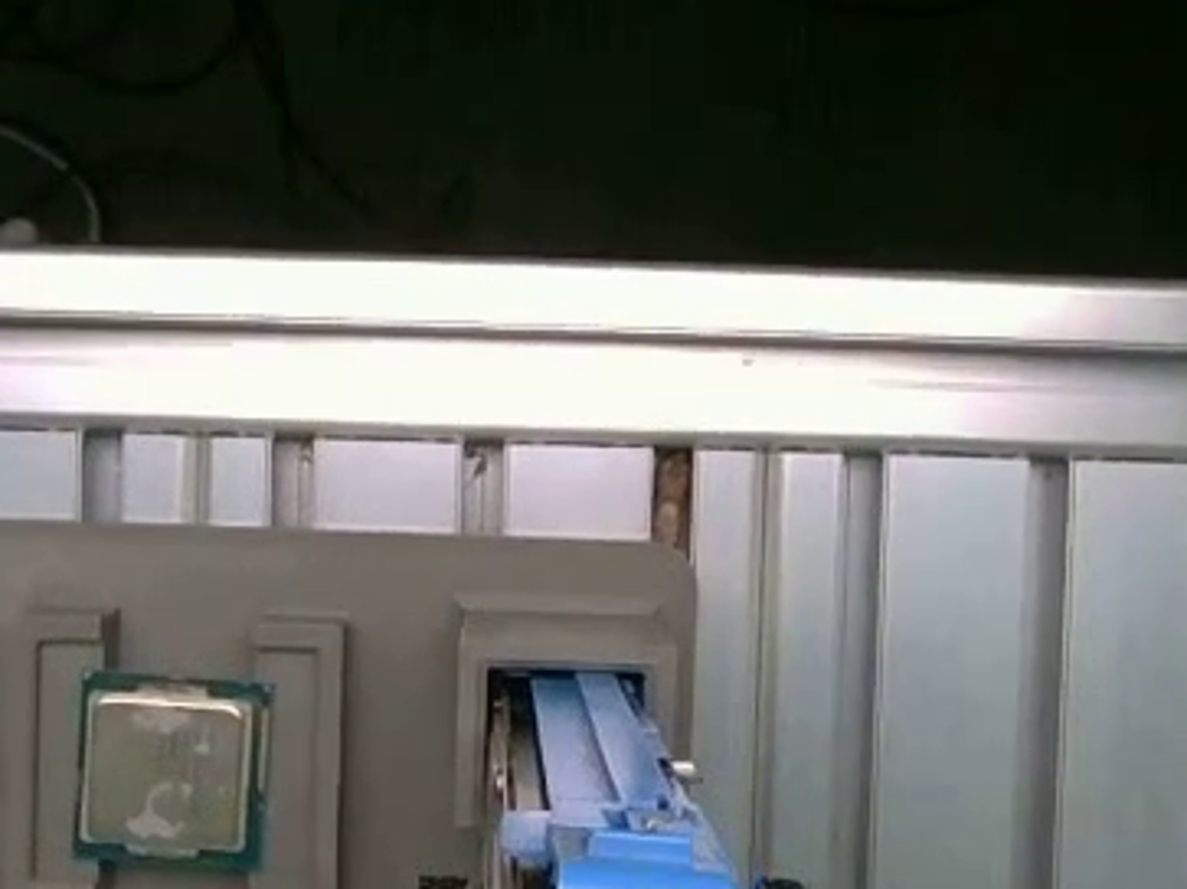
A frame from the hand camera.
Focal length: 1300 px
**Suppose a robot labels objects in order along a horizontal pass, and the square silver processor chip seen at <171, 772> gets an earlier label than the disk. Did it start at the right or left?**
left

**If x increases rightward in the image, is the image x of the square silver processor chip seen at <171, 772> minus the image x of the disk positive or negative?**
negative

**To drag the pale grey moulded fixture tray seen at <384, 567> toward the middle of the image, which side of it do you hold, left or right?**
right

